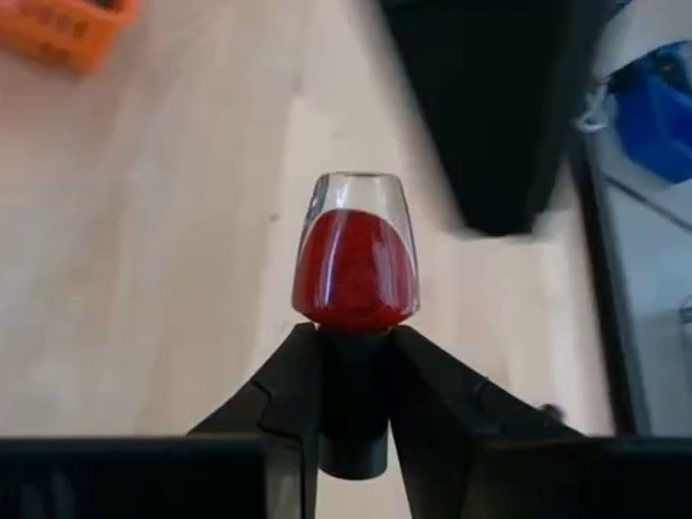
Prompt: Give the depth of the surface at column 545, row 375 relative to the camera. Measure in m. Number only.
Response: 0.345

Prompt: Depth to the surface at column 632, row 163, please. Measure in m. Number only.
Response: 2.590

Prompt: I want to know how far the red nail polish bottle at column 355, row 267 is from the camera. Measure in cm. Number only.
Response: 9.3

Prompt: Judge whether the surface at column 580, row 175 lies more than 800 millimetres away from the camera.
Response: no

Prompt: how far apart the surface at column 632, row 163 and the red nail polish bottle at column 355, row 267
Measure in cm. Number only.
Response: 295.7

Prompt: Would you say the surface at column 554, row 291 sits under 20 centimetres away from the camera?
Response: no

